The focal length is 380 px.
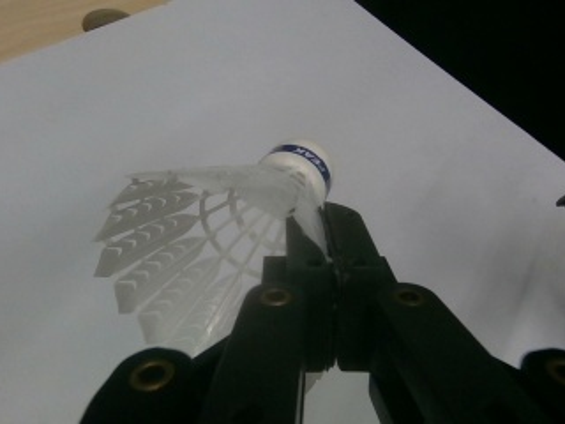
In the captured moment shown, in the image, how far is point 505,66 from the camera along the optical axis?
450 mm

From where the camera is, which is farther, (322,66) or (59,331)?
(322,66)

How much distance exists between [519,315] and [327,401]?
17.8cm

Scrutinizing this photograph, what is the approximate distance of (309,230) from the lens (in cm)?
9.8

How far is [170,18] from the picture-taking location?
0.36m

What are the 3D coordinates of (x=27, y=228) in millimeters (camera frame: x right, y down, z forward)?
(-160, 11, 238)

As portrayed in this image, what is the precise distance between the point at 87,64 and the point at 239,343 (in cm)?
32.2

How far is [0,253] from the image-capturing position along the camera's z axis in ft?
0.75

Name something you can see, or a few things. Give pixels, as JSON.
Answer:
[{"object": "shuttlecock", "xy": [262, 198]}]

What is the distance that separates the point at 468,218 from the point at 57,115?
0.34 m

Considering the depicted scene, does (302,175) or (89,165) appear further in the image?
(89,165)

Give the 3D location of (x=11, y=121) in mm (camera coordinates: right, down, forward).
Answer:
(-191, -64, 268)

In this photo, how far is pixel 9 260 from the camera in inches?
8.95

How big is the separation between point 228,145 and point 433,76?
0.840ft

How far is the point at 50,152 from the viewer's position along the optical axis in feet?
0.87

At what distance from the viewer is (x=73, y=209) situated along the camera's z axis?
0.25 m

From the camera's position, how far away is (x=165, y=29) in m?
0.35

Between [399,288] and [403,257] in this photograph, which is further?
[403,257]
